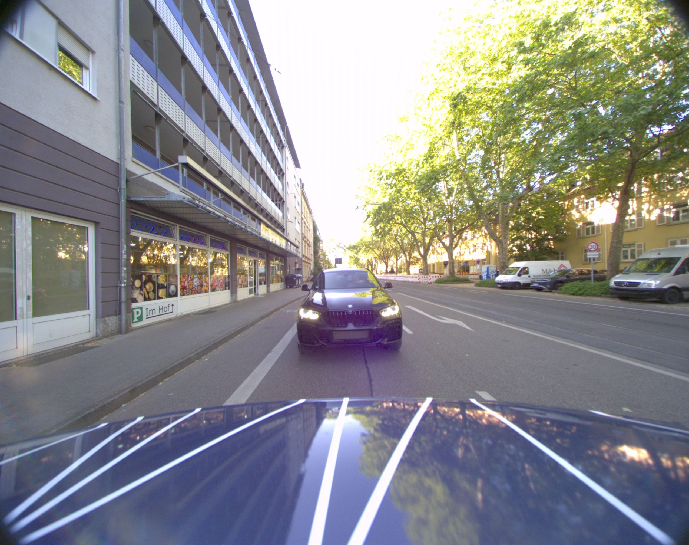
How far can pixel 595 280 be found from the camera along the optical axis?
55.9 feet

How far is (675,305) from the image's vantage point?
10733 mm

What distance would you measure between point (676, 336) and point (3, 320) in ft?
43.1

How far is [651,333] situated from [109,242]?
12888mm

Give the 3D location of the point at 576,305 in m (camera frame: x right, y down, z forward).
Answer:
(10.53, 1.49, 11.05)

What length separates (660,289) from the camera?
419 inches

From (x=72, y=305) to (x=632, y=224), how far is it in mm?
37857

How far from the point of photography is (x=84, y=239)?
5.06 metres

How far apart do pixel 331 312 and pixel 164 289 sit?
239 inches

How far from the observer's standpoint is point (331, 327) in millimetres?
4061

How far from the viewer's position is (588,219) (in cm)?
2700

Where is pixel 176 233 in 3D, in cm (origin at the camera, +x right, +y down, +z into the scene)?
(-540, -123, 797)

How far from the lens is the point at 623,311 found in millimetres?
9178

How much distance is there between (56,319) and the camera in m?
4.58

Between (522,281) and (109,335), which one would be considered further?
(522,281)

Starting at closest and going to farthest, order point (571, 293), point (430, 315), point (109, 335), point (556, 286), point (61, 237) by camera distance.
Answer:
point (61, 237) → point (109, 335) → point (430, 315) → point (571, 293) → point (556, 286)

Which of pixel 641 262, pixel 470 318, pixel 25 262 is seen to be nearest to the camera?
pixel 25 262

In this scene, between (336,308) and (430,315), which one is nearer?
(336,308)

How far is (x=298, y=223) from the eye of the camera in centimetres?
3366

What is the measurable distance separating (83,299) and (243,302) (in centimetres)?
820

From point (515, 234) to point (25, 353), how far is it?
39.2 meters

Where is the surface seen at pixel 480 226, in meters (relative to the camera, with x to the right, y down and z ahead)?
(21.95, -7.33, 39.45)

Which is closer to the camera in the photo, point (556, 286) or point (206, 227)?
point (206, 227)
